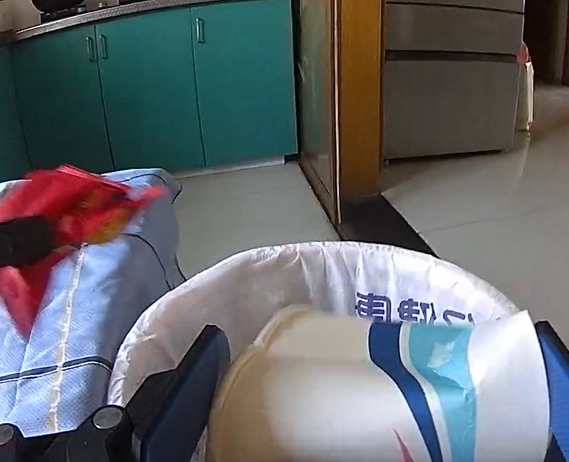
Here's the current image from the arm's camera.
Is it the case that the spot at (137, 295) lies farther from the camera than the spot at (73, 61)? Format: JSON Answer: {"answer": false}
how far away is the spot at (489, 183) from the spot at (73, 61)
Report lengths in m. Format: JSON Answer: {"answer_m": 1.86}
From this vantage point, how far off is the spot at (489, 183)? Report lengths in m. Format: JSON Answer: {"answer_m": 1.64}
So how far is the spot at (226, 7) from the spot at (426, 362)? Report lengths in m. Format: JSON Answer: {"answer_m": 1.78}
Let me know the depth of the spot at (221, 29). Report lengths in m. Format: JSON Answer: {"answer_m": 1.62}
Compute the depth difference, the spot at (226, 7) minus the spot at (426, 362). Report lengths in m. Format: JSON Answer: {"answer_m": 1.48}
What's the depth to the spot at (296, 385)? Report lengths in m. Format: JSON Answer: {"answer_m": 0.11}
